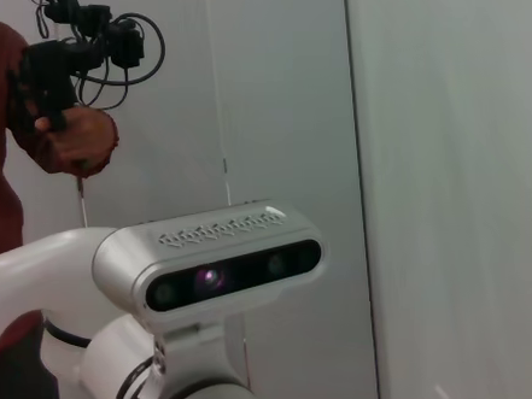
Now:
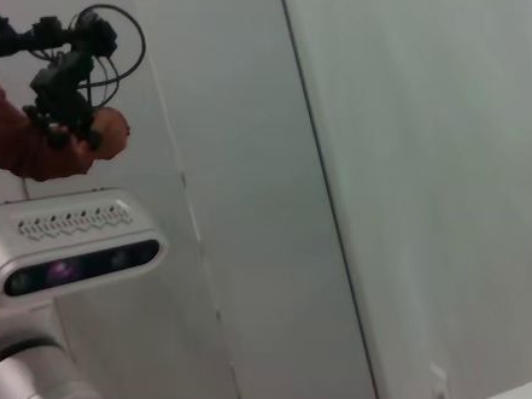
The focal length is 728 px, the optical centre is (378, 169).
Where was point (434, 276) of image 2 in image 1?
[452, 304]
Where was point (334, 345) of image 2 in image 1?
[346, 347]
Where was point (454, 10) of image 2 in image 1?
[509, 58]
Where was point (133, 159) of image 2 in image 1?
[181, 141]
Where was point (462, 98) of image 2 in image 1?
[505, 143]
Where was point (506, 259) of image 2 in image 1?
[524, 305]
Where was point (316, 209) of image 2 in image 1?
[348, 213]
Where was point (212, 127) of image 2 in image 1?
[260, 121]
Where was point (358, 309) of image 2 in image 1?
[374, 316]
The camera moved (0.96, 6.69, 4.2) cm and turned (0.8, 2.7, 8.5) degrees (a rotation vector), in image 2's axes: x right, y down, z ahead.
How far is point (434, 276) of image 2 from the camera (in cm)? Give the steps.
In image 1: (452, 304)
Lens distortion: small
Without the rotation = (452, 304) rotated by (-0.8, -2.7, -8.5) degrees = (438, 304)
Shift in y = 304 - 276 = 28 px
Pixels from centre = 304 - 169 = 135 px
Depth = (focal length * move down - pixels from centre * move ahead) / shift = (728 * 6.69 - 135 * 4.2) / 28 = (4870.32 - 567) / 28 = 4303.32 / 28 = 153.7 cm
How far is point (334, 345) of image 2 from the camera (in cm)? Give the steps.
In image 1: (346, 347)
Lens distortion: small
Without the rotation = (346, 347) rotated by (-0.8, -2.7, -8.5) degrees = (339, 364)
Shift in y = 364 - 345 = 19 px
Pixels from centre = 364 - 169 = 195 px
Depth = (focal length * move down - pixels from centre * move ahead) / shift = (728 * 6.69 - 195 * 4.2) / 19 = (4870.32 - 819) / 19 = 4051.32 / 19 = 213.2 cm
